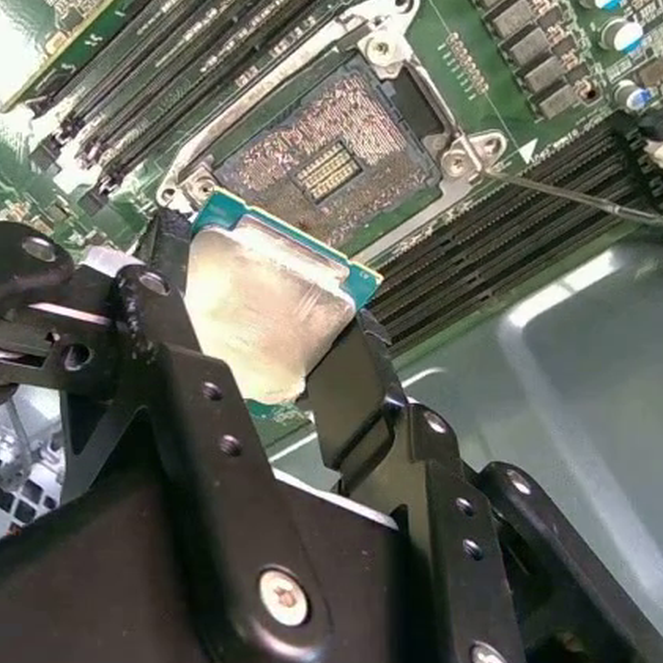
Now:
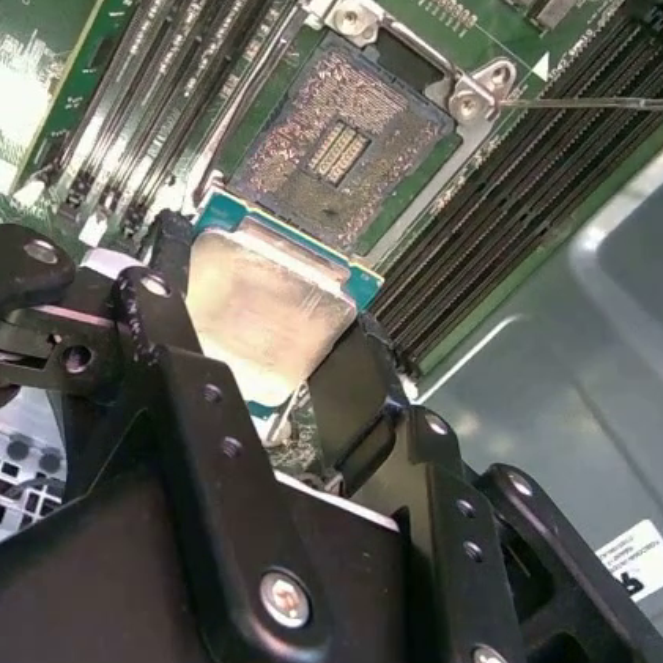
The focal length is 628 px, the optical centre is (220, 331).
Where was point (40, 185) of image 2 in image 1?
[28, 113]
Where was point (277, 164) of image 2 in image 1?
[269, 165]
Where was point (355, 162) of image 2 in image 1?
[341, 186]
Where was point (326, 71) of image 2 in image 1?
[343, 91]
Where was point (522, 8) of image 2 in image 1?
[528, 92]
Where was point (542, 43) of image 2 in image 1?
[535, 128]
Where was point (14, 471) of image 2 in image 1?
out of view
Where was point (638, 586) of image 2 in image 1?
hidden
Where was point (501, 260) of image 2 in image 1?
[441, 314]
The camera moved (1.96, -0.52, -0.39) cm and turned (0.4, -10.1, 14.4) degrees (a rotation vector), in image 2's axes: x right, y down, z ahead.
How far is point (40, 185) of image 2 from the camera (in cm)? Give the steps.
Same point in image 1: (28, 113)
Lens distortion: small
Without the rotation = (28, 113) rotated by (-0.4, 10.1, -14.4) degrees = (98, 166)
Parallax in x = 98 - 40 = 58 px
Pixels from centre = 98 - 220 = -122 px
Depth = (focal length * move right - pixels from centre * move ahead) / parallax = (628 * 1.96 - (-122) * (-0.39)) / 58 = (1230.88 - 47.58) / 58 = 1183.3 / 58 = 20.4 cm
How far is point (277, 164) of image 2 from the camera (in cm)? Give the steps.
Same point in image 1: (269, 165)
Lens distortion: small
Without the rotation = (269, 165) rotated by (-0.4, 10.1, -14.4) degrees = (338, 145)
Parallax in x = 338 - 277 = 61 px
Pixels from centre = 338 - 220 = 118 px
Depth = (focal length * move right - pixels from centre * move ahead) / parallax = (628 * 1.96 - 118 * (-0.39)) / 61 = (1230.88 - (-46.02)) / 61 = 1276.9 / 61 = 20.9 cm
